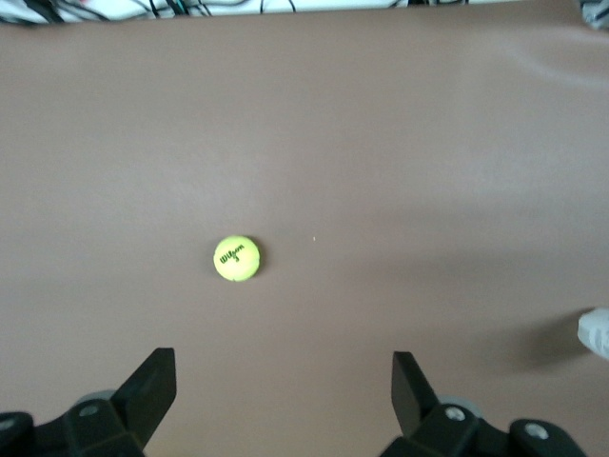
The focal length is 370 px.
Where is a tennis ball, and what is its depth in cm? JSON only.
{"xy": [238, 254], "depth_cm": 54.3}
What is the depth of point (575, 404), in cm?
61.4
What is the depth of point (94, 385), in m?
0.629
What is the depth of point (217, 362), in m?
0.620
